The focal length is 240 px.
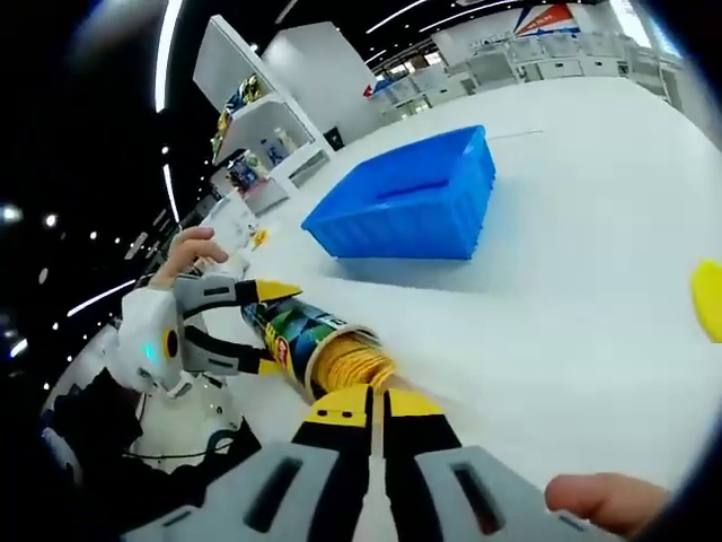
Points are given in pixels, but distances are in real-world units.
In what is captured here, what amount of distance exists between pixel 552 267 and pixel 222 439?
648 mm

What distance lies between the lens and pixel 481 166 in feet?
0.697

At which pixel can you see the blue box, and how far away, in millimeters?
(406,203), 184 millimeters

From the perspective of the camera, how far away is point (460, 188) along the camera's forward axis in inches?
6.45

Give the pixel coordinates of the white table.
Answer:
(587, 260)

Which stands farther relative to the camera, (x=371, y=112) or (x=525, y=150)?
(x=371, y=112)

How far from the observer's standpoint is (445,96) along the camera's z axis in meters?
1.766

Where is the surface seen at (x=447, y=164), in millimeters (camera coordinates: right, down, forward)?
(102, -147, 290)

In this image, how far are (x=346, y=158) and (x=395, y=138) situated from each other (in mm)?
276

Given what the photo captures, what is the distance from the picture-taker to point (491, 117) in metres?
0.428

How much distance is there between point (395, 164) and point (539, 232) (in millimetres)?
239

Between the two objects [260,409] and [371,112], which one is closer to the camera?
[260,409]

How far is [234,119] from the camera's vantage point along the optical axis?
802 mm

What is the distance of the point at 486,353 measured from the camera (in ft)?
0.469

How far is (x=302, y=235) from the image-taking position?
1.719 feet

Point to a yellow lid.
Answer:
[709, 299]

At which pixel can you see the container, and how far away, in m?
(289, 330), 0.171 m

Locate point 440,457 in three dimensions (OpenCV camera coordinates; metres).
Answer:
(0.020, 0.054, 0.051)

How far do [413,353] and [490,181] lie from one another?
214 millimetres

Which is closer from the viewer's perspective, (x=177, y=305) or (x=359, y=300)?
(x=177, y=305)

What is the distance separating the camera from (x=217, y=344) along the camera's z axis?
0.199 m
